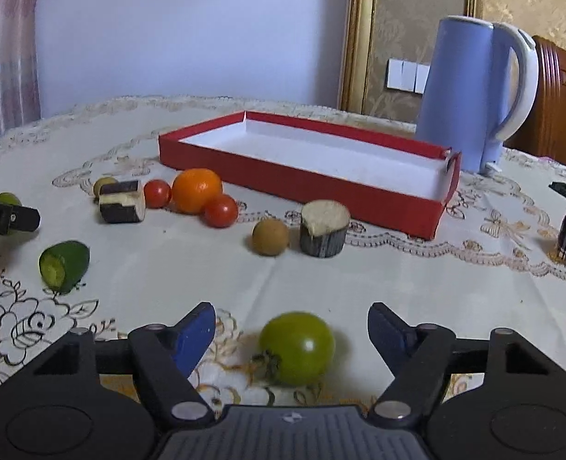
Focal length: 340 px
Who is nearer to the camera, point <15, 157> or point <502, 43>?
Point <502, 43>.
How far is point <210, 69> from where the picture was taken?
104.5 centimeters.
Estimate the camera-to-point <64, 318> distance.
17.1 centimeters.
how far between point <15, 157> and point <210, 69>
77.7 centimeters.
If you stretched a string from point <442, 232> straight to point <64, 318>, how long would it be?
30.1 centimeters.
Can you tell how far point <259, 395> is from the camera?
14.5 centimeters.
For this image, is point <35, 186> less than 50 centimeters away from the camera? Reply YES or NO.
YES.
